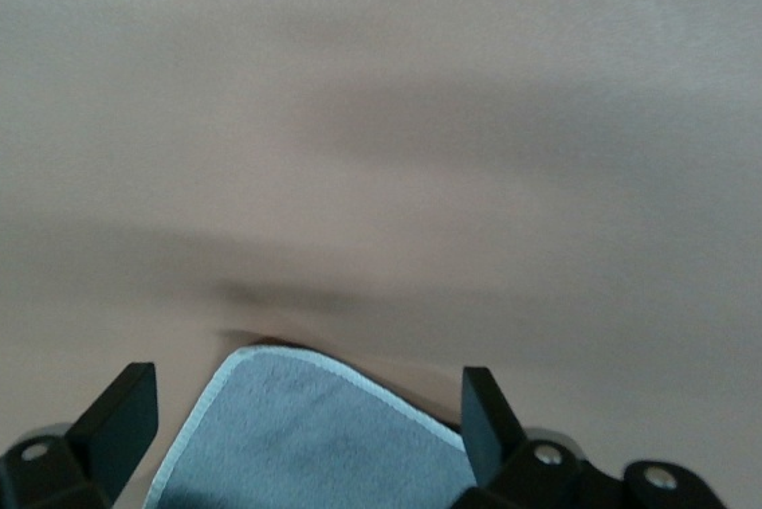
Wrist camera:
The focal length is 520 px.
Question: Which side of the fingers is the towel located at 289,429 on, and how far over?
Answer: left by 1.6 centimetres

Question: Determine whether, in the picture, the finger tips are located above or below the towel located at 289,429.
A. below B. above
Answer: B

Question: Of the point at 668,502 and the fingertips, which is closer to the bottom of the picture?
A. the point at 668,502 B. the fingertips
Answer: A

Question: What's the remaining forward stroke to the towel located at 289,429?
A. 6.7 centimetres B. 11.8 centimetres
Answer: A

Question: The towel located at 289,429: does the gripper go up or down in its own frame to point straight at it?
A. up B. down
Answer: B

